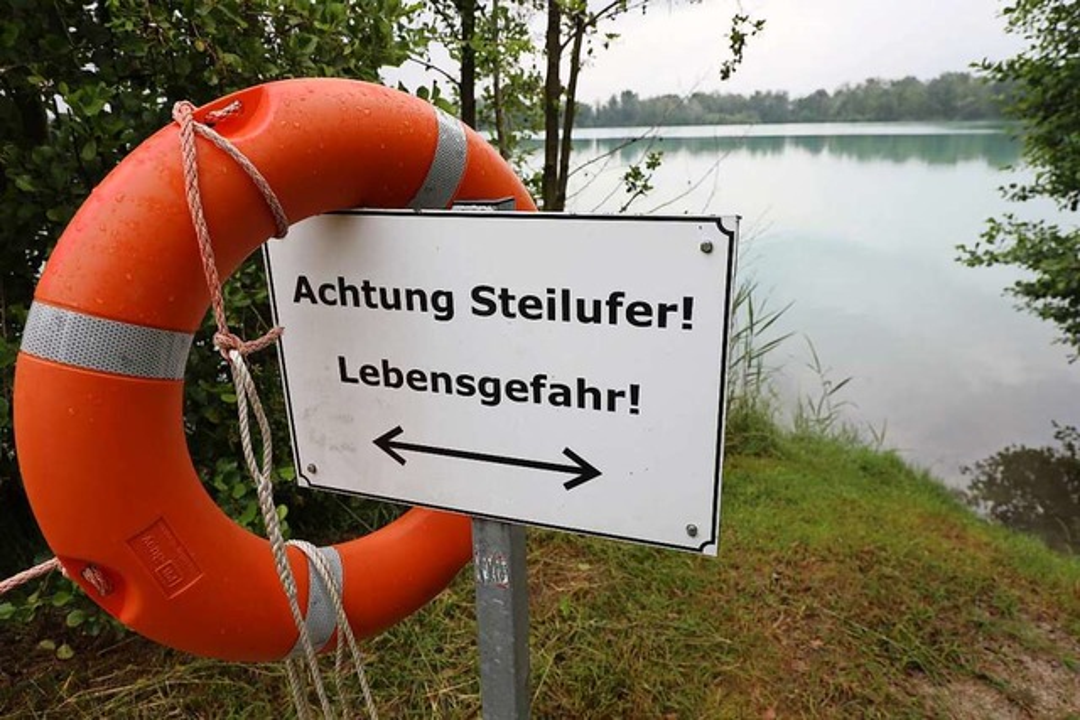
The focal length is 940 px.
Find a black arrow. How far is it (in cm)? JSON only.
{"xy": [574, 469], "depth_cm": 121.2}
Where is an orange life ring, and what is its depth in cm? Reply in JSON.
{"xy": [145, 343], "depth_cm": 111.9}
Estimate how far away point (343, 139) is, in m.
1.214
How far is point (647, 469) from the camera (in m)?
1.183
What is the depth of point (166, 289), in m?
1.119
